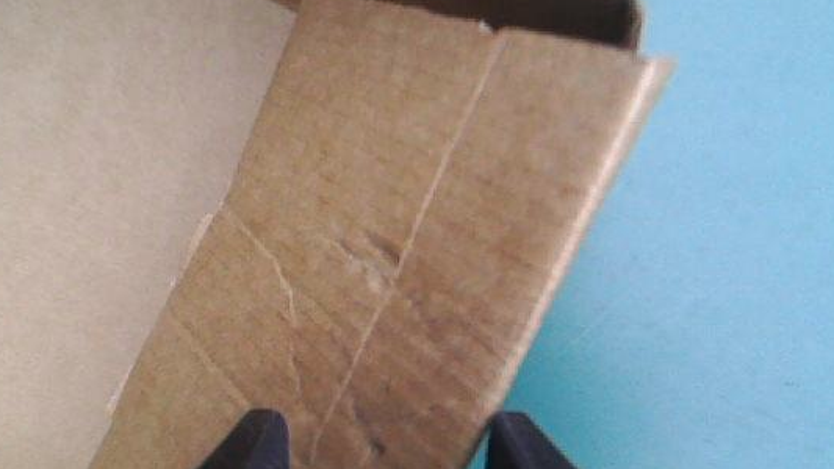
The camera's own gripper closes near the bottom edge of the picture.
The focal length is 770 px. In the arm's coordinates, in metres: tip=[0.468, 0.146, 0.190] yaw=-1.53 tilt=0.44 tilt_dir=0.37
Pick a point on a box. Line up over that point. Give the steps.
Box: at (438, 241)
Where the gripper would land: (389, 461)
Gap right in the image ≈ 0.008 m
Gap up in the image ≈ 0.037 m
Image right, in the arm's axes = (cos(yaw), sin(yaw)) = (cos(-1.53), sin(-1.53)) = (0.041, -0.999)
Image up, in the arm's axes = (-sin(yaw), cos(yaw)) = (0.999, 0.041)
Move = gap right * image right + gap up * image up = 0.008 * (0.041, -0.999) + 0.037 * (0.999, 0.041) = (0.037, -0.006) m
Target = tip + move = (0.468, 0.146) + (0.037, -0.006) = (0.505, 0.140) m
Length of the move = sqrt(0.037^2 + (-0.006)^2) = 0.037 m
Lined up already (within 0.02 m)? 0.037 >= 0.02, so no
